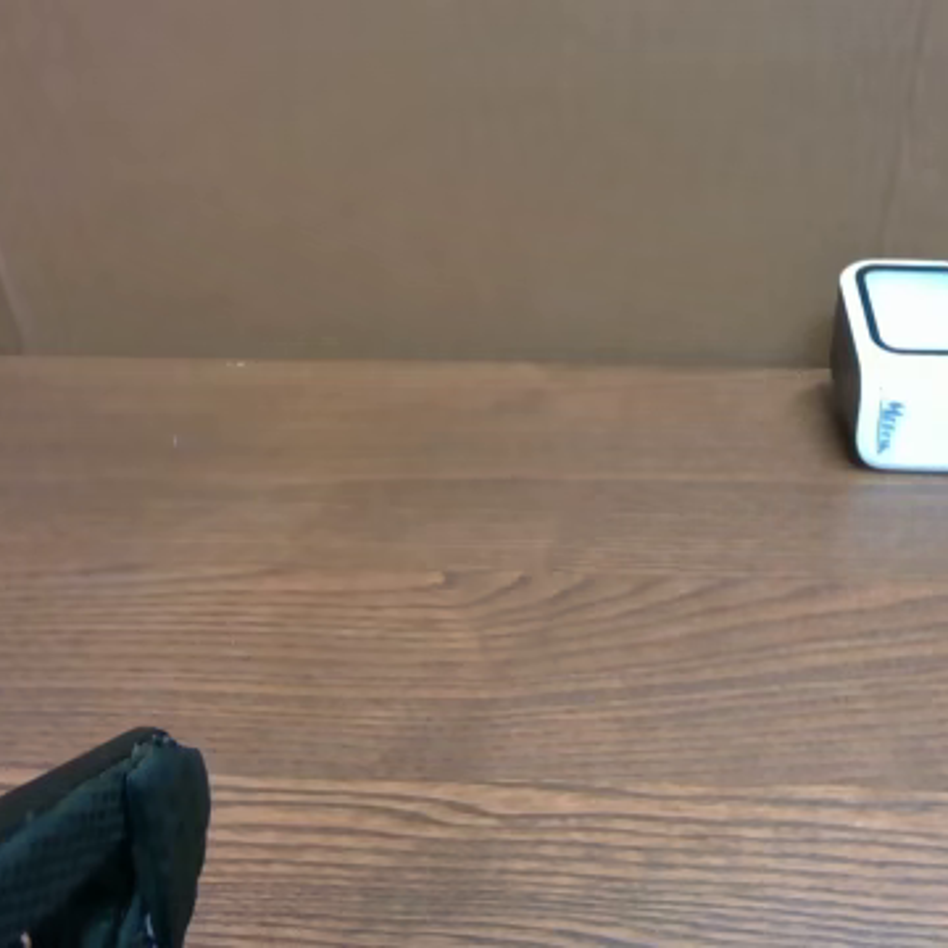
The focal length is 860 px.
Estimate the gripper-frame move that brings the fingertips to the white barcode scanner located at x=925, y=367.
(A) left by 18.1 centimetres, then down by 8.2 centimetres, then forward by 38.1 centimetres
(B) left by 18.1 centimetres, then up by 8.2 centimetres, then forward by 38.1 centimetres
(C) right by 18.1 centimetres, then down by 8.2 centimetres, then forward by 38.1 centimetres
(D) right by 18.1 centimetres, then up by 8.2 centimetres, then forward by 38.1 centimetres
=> (C)
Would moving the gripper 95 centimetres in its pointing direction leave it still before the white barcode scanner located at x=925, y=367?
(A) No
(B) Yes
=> (A)
